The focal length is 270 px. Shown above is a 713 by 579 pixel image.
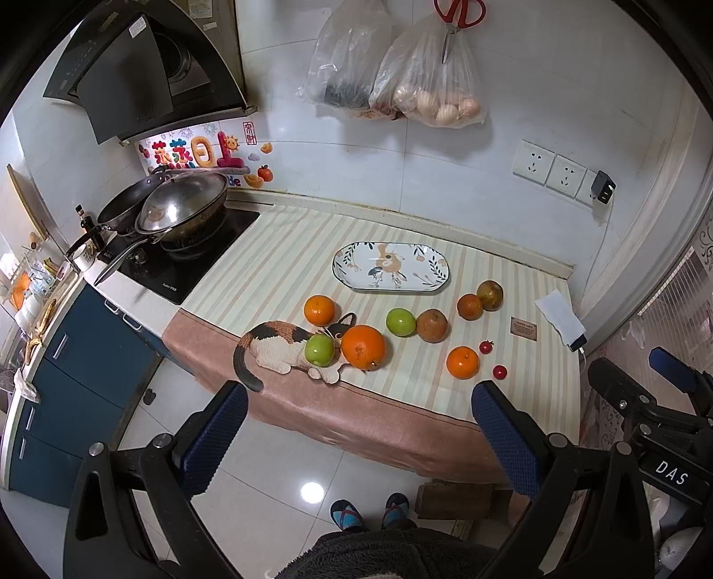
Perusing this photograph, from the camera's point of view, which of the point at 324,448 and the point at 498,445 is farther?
the point at 324,448

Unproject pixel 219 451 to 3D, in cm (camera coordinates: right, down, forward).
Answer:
(-5.2, 5.6, 8.2)

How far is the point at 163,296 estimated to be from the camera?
2.029 ft

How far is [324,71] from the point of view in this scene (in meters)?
0.37

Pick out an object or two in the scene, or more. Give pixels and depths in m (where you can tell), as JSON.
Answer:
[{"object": "cat-shaped mat", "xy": [276, 345], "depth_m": 0.538}, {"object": "cable", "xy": [610, 215]}, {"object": "empty oval patterned plate", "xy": [390, 266], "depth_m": 0.658}]

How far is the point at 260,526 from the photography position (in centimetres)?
84.1

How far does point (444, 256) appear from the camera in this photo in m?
0.69

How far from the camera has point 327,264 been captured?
2.219 ft

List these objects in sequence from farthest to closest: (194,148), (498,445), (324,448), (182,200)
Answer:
(324,448)
(194,148)
(182,200)
(498,445)

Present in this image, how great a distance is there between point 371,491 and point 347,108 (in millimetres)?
1314

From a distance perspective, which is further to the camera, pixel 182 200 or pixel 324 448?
pixel 324 448

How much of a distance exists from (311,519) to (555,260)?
132.6 centimetres

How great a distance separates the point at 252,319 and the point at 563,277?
853 millimetres

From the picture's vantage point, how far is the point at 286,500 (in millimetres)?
932

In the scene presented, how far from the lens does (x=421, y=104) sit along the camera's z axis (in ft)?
1.33

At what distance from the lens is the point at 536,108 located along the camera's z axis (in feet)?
1.21

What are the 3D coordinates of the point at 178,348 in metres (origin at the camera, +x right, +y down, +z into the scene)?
(-0.420, 0.108, 0.533)

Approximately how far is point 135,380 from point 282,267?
128.0 centimetres
